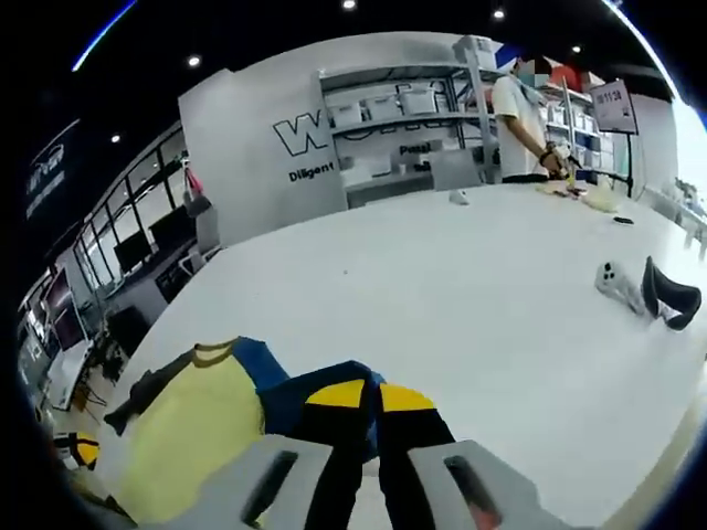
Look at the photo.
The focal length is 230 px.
**Question:** Can you measure pixel (323, 220) to the person seen at (519, 105)? Report lengths in cm. Reply in plain English.
**Answer:** As the crow flies, pixel (323, 220) to the person seen at (519, 105) is 127.5 centimetres.

**Question:** How far is the person seen at (519, 105) from me, looking through this camera? Report lengths in cm. Reply in plain English.
**Answer:** From the lens, the person seen at (519, 105) is about 82.1 centimetres away.

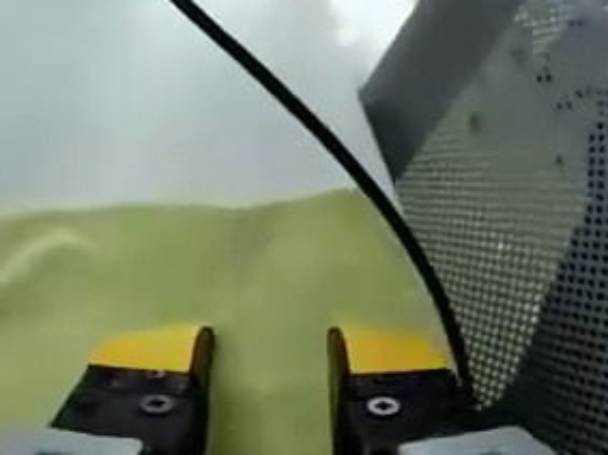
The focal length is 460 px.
**Question:** Can you measure pixel (478, 131) to the white table seen at (44, 65)? Report lengths in cm. Reply in plain English.
**Answer:** As the crow flies, pixel (478, 131) to the white table seen at (44, 65) is 22.8 centimetres.

**Question:** How far is the white table seen at (44, 65) from me, looking through this camera? Report lengths in cm. Reply in plain English.
**Answer:** From the lens, the white table seen at (44, 65) is about 21.3 centimetres away.

